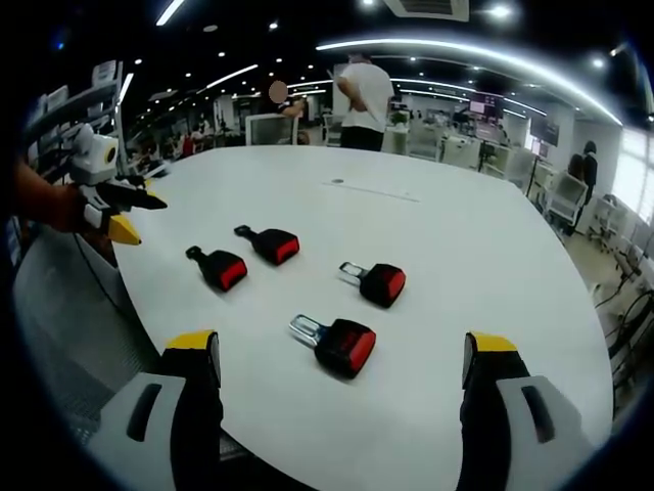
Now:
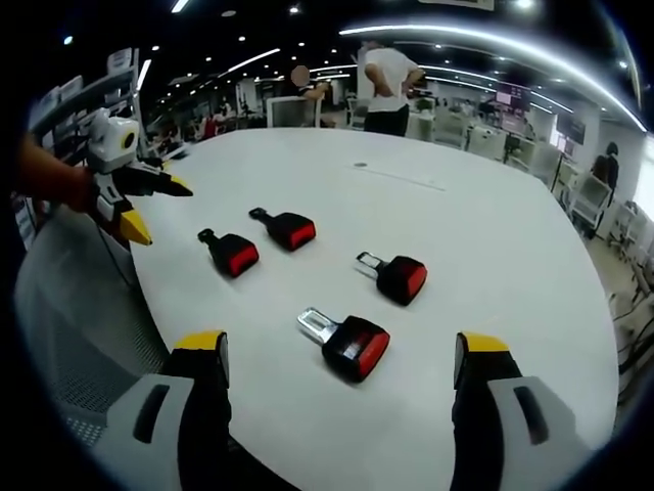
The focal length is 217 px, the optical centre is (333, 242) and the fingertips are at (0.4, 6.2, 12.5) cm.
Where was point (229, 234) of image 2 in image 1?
[217, 251]
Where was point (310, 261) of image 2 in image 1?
[295, 273]
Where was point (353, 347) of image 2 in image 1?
[342, 346]
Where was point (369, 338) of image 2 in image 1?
[357, 337]
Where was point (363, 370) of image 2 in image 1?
[354, 367]
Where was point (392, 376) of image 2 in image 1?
[381, 372]
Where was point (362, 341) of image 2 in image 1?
[351, 340]
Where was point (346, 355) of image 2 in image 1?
[337, 354]
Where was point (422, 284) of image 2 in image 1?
[402, 288]
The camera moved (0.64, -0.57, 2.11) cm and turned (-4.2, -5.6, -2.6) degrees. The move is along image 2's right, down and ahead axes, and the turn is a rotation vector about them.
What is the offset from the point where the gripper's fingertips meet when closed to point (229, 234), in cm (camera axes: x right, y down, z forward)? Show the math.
In image 1: (217, 251)
Lens distortion: too large to triangulate
Depth by eye ≈ 30.1 cm
Right of the camera ≈ -15.7 cm
Down from the camera ≈ -1.1 cm
Offset = (right, down, depth) - fingertips = (-15.7, -1.1, 30.1) - (0.4, 6.2, 12.5) = (-16.1, -7.3, 17.6) cm
Between the fingers? no
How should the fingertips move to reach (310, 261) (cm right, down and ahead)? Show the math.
In image 1: (295, 273)
Lens distortion: small
Corrected for the turn = (295, 273) rotated by (4.2, 5.6, 2.6) degrees = (316, 255)
Shift in x = 316 - 310 = 6 px, too small to triangulate
Depth by eye ≈ 29.7 cm
Right of the camera = (x - centre x) × depth / focal length = (310 - 333) × 29.7 / 217 = -3.1 cm
Down from the camera = (y - centre y) × depth / focal length = (261 - 242) × 29.7 / 217 = 2.6 cm
Offset = (right, down, depth) - fingertips = (-3.1, 2.6, 29.7) - (0.4, 6.2, 12.5) = (-3.5, -3.6, 17.2) cm
Between the fingers? no
